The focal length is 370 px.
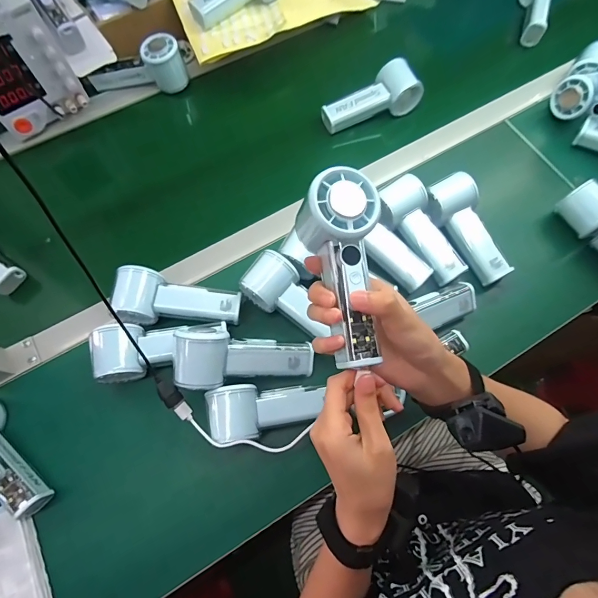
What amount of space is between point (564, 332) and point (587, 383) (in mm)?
166

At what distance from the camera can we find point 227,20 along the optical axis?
604 millimetres

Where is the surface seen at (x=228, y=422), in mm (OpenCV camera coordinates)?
(-74, 131, 379)

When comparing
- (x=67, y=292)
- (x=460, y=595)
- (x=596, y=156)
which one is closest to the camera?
(x=460, y=595)

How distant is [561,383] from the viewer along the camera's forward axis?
1119 millimetres

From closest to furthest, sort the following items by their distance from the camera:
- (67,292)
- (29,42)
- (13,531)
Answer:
(13,531), (29,42), (67,292)

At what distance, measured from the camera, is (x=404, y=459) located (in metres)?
0.540

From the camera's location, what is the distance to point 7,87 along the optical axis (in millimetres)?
523

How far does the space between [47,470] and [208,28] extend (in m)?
0.656

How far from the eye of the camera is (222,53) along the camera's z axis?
57.7cm

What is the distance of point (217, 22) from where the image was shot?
0.592 metres

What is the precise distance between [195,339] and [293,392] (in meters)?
0.124

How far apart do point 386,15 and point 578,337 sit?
937mm

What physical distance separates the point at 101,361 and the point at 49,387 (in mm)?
101

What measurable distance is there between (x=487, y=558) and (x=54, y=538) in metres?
0.424

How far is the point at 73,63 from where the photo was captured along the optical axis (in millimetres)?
591

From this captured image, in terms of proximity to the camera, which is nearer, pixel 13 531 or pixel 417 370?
pixel 417 370

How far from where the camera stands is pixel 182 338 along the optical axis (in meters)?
0.378

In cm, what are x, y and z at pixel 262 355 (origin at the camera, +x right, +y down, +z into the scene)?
(-4.1, 6.5, 40.9)

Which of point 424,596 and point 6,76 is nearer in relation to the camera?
point 424,596

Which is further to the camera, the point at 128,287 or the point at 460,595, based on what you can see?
the point at 128,287

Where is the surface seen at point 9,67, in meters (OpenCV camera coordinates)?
(-0.388, -0.309, 0.509)

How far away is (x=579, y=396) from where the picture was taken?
1.085 meters
